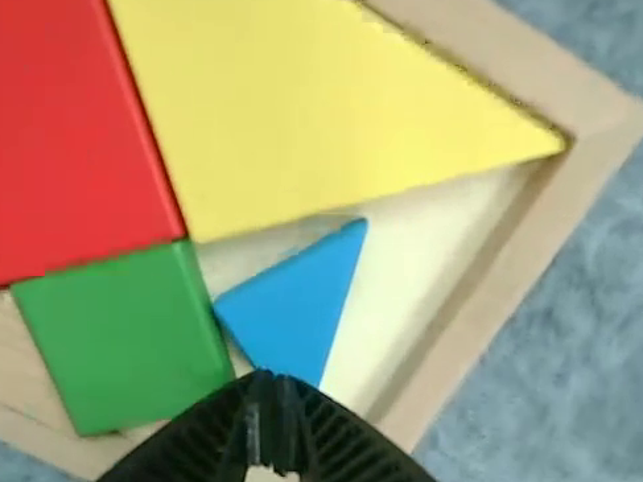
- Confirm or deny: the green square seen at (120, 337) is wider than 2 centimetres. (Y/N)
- Y
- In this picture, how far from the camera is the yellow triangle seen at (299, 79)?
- 10.2 centimetres
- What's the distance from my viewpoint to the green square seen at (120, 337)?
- 11.9 centimetres
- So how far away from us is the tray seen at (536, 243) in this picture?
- 11.3 centimetres
